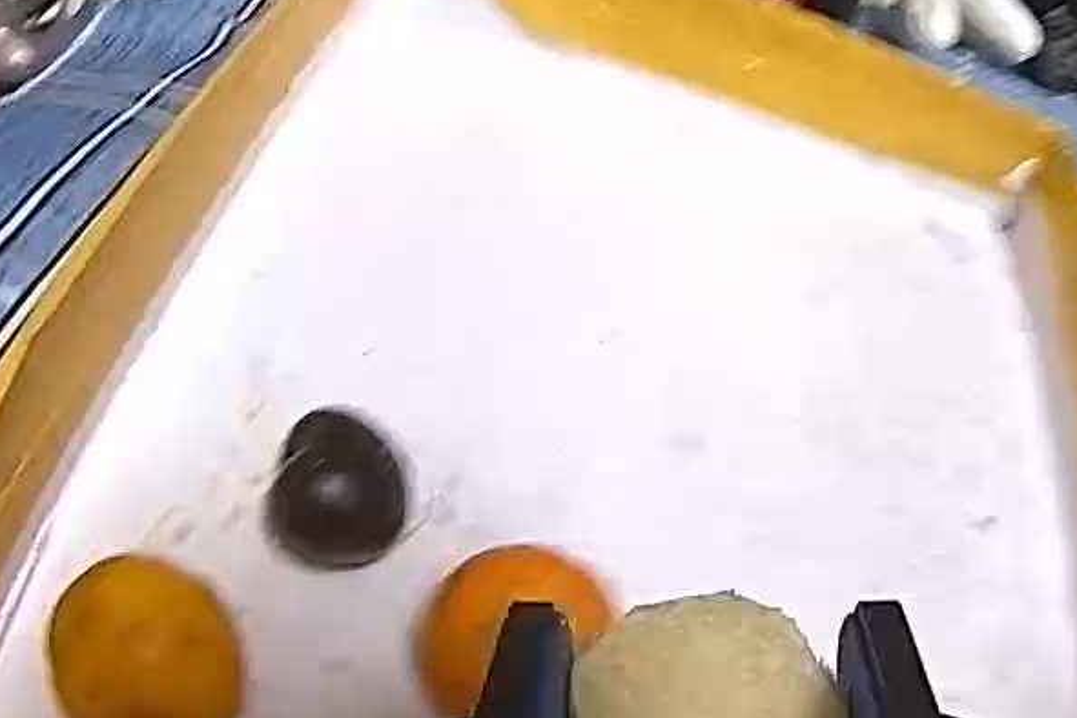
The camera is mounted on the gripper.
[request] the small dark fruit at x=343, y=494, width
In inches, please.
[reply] 1.0 inches
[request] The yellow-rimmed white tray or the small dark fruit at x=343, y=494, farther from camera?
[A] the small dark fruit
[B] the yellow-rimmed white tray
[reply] [B] the yellow-rimmed white tray
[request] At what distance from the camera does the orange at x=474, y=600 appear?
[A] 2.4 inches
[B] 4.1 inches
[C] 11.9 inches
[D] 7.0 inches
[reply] [D] 7.0 inches
